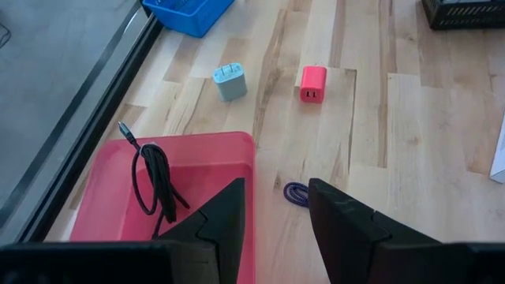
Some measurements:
1. Looking down the gripper's axis, how far ahead of the tips is the pink bin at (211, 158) in inches? Reply in plain English.
Looks like 8.2 inches.
2. Would you say the pink bin is left or right of the gripper? Reply in plain English.
Pretty sure it's left.
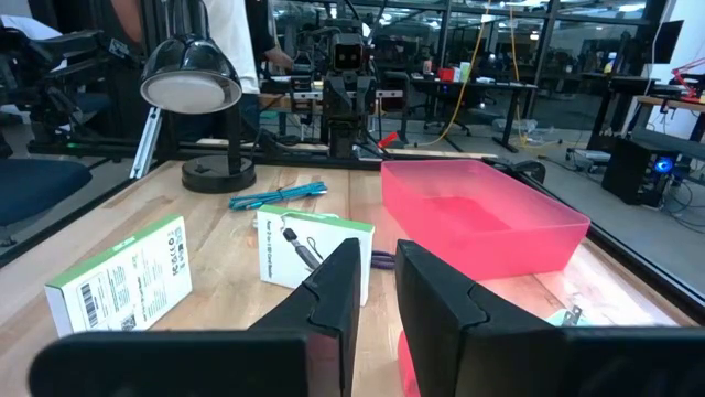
3. Looking down the gripper's axis, how far ahead of the tips is the pink bin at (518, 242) in inches? Reply in plain English.
Looks like 10.1 inches.
4. Would you say the box at (114, 293) is left or right of the gripper? Reply in plain English.
Pretty sure it's left.
